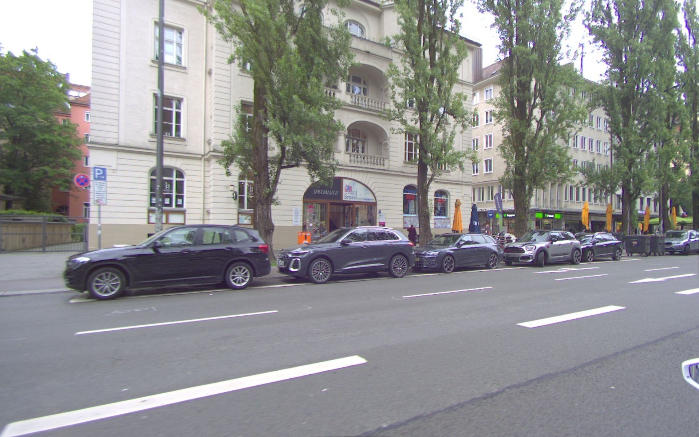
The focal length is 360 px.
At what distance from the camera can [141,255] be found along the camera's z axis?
8237 millimetres

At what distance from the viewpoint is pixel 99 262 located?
798 cm

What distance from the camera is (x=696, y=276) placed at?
10917 millimetres

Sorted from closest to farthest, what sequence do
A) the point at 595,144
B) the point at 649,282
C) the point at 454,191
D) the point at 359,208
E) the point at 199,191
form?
the point at 649,282
the point at 199,191
the point at 359,208
the point at 454,191
the point at 595,144

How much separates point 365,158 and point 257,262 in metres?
18.9

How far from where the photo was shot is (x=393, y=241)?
38.5 ft

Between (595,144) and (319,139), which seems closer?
(319,139)

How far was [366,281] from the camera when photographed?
10.3 meters

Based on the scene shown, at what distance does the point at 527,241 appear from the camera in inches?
614

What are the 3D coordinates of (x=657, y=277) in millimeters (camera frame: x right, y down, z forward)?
(9180, 1624, 10785)

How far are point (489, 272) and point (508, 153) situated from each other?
573 inches

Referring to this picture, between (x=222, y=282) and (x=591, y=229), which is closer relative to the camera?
(x=222, y=282)

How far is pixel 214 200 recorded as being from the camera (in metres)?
20.3

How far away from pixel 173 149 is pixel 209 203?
3.48 meters

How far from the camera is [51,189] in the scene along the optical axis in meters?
54.3

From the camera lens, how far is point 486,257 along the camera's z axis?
14.6 metres

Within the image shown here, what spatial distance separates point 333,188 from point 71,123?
46.9 m

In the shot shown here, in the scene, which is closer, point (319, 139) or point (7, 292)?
point (7, 292)

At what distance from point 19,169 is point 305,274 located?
4880 centimetres

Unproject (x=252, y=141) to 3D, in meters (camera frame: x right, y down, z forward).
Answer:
(-4.29, -3.27, 15.39)

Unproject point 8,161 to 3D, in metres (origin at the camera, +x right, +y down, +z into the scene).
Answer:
(-41.98, -7.05, 43.75)

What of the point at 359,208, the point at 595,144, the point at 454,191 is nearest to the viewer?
the point at 359,208

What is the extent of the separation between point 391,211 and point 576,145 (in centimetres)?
2838
